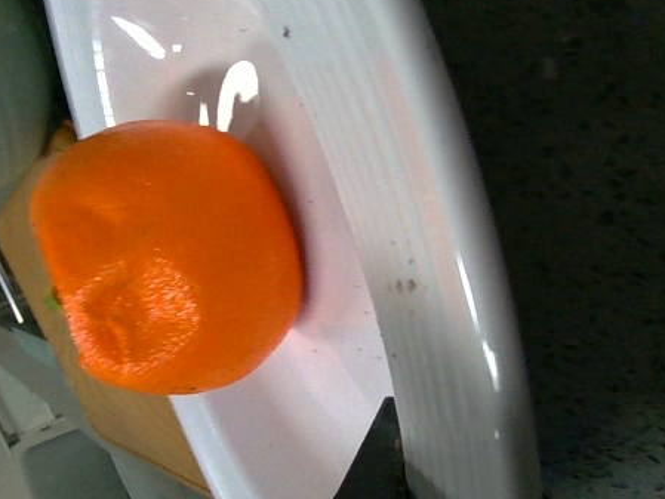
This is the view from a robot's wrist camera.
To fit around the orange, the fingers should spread 5.6 cm.
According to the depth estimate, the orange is 12.8 cm from the camera.
